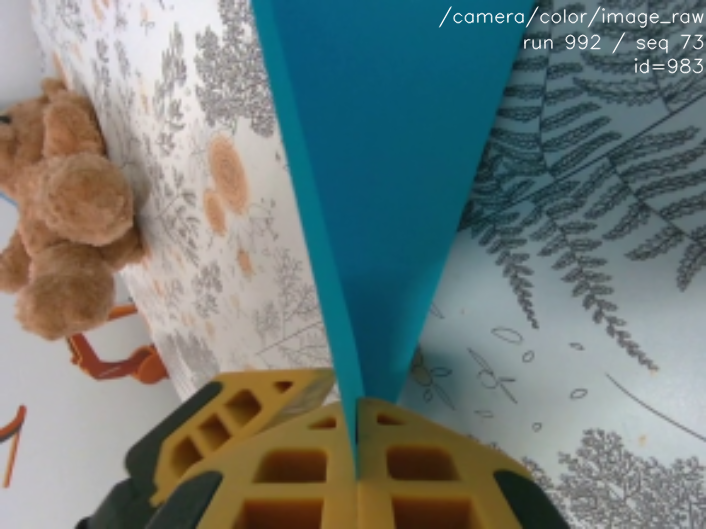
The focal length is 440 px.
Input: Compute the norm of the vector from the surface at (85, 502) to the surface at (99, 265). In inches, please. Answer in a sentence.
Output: It comes to 17.0 inches.
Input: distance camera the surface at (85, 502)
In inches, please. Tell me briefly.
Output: Approximately 23.8 inches.
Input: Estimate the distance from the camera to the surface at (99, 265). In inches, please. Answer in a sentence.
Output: That's 14.8 inches.
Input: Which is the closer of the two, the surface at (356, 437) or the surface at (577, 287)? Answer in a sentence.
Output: Pretty sure it's the surface at (356, 437).
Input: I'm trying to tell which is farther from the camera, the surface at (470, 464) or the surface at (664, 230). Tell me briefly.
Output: The surface at (664, 230), by depth.
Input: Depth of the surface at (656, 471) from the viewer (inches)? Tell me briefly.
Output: Approximately 4.2 inches.
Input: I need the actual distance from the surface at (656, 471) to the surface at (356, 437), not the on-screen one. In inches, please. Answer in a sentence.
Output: That's roughly 3.3 inches.
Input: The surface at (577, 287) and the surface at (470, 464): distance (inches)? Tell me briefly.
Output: Straight line: 2.3 inches.
